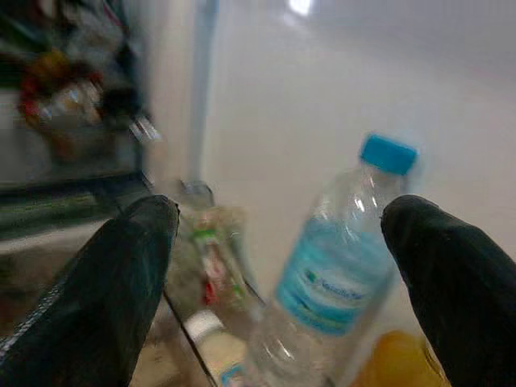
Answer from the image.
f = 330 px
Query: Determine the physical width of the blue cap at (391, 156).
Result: About 1.8 cm
